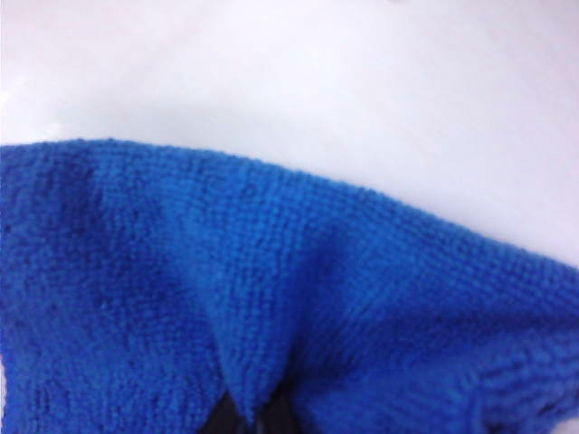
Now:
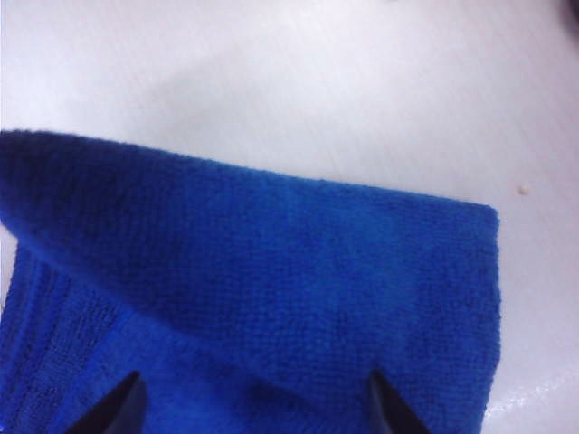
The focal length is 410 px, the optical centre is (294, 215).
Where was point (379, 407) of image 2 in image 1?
on the gripper
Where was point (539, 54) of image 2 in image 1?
out of view
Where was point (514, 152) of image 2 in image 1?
out of view
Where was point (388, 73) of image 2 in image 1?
out of view
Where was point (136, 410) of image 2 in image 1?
on the gripper
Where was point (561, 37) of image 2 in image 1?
out of view
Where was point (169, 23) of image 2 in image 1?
out of view
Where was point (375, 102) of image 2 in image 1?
out of view
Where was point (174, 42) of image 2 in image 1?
out of view
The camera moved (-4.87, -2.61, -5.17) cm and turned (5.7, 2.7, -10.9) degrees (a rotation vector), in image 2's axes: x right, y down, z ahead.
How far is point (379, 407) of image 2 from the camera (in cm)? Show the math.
In image 1: it moves with the camera, so can't triangulate
Estimated depth ≈ 8.8 cm
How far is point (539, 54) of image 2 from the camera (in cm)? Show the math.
In image 1: out of view, so can't triangulate
Estimated depth ≈ 15.9 cm
